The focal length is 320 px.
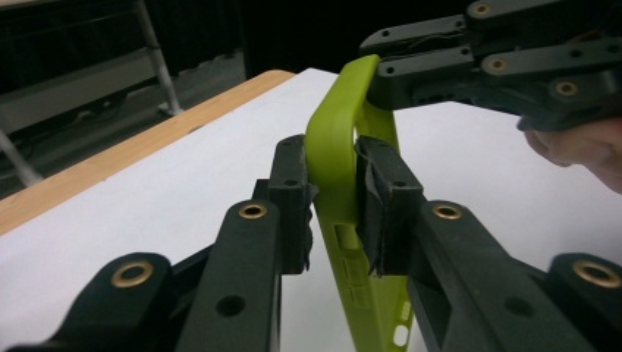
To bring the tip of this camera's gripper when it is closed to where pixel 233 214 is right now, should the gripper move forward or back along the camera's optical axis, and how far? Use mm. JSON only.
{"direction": "back", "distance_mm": 38}

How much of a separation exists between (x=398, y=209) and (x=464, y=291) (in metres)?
0.028

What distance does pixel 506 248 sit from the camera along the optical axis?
0.271m

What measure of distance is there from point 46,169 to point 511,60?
1897 millimetres

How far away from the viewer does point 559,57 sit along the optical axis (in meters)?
0.106

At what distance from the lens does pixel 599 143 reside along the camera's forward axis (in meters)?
0.109

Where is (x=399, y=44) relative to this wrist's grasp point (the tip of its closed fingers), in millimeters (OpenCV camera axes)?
(27, -62, 21)

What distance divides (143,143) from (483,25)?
0.455 meters

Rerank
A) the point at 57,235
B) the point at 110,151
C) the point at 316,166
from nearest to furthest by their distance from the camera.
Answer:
the point at 316,166
the point at 57,235
the point at 110,151

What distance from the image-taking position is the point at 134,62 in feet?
5.230

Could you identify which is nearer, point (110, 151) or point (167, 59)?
point (110, 151)

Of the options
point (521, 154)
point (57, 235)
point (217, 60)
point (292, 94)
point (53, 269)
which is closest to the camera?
point (53, 269)

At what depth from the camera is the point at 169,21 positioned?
203.7 cm

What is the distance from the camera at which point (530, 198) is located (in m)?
0.317

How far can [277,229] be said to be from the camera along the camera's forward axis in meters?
0.071

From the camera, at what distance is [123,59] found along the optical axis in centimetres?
157.3

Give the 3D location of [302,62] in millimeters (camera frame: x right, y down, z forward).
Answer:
(-31, -551, 1545)

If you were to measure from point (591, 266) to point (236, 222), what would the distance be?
7.2 centimetres

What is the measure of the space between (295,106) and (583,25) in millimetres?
387

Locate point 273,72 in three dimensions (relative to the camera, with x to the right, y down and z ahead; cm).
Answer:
(-7.2, -20.8, 64.2)

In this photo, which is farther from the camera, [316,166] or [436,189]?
[436,189]

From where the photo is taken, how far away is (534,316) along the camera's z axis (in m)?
0.047

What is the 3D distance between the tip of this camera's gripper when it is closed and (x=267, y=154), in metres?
0.289

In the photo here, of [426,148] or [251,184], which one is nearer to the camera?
[251,184]

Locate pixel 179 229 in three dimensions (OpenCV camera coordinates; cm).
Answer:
(-12.4, 5.2, 30.2)

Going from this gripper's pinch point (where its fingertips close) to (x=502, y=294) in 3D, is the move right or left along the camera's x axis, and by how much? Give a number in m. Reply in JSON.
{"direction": "right", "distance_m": 0.021}
